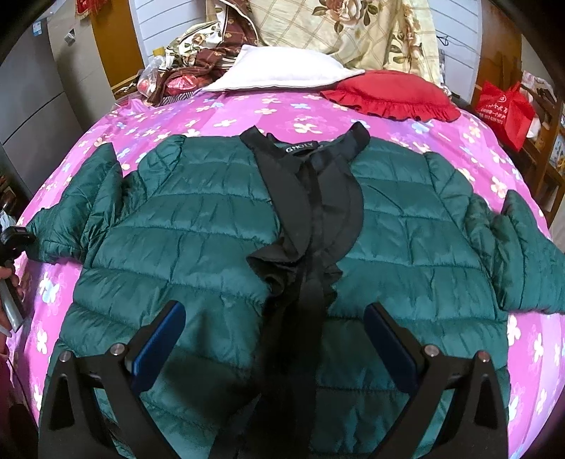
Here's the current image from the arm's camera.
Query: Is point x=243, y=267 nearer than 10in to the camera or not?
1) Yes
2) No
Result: 1
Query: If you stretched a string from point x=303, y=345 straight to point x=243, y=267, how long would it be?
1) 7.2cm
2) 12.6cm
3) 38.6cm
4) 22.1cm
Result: 1
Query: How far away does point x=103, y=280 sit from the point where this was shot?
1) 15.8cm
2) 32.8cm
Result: 1
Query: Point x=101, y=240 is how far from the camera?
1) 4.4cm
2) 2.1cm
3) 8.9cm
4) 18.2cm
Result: 4
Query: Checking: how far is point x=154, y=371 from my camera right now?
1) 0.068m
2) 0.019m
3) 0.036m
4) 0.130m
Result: 1
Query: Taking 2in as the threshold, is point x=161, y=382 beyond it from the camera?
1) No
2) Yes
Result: 2
